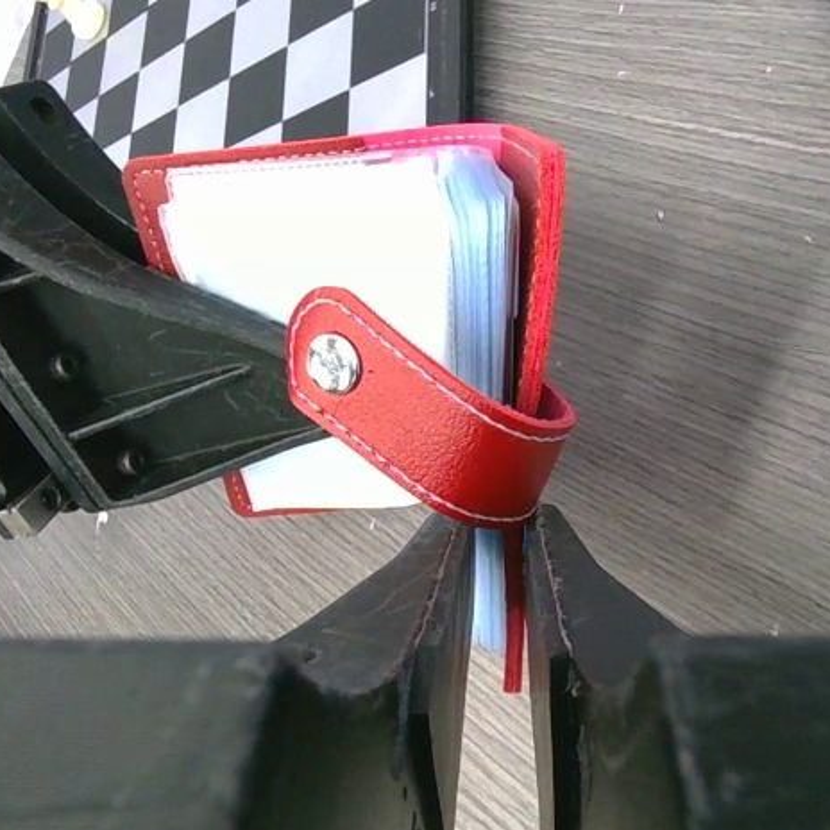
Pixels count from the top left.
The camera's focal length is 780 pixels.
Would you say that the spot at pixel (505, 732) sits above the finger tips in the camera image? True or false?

False.

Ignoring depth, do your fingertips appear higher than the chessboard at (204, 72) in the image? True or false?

False.

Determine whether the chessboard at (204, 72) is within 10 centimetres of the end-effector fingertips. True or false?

False.

